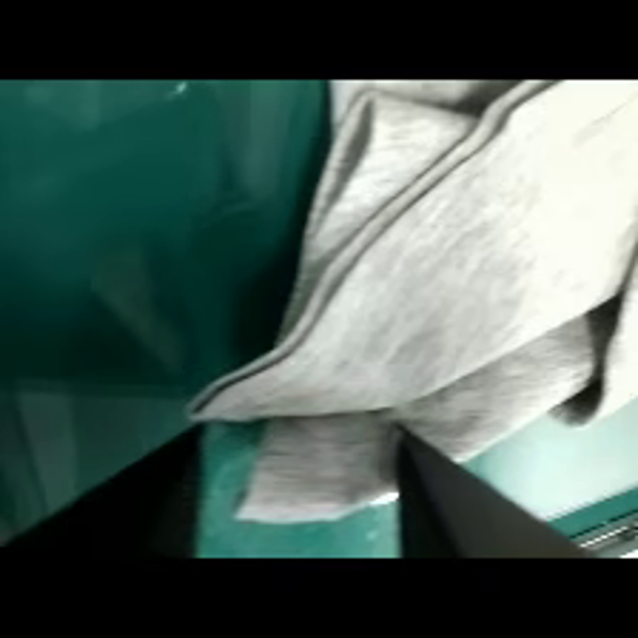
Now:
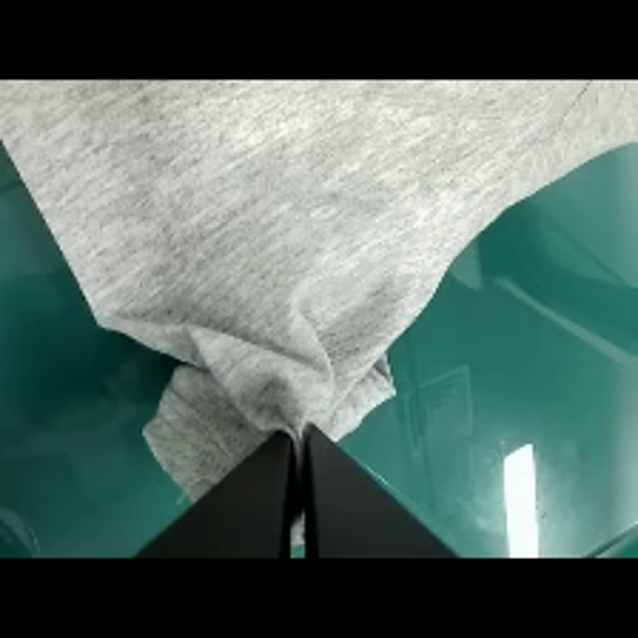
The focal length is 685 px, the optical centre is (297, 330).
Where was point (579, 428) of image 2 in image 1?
out of view
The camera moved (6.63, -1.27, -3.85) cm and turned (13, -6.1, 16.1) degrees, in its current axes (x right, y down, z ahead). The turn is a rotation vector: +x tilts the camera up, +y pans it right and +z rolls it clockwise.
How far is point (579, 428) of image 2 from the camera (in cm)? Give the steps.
In image 1: out of view, so can't triangulate
Depth ~ 29.5 cm
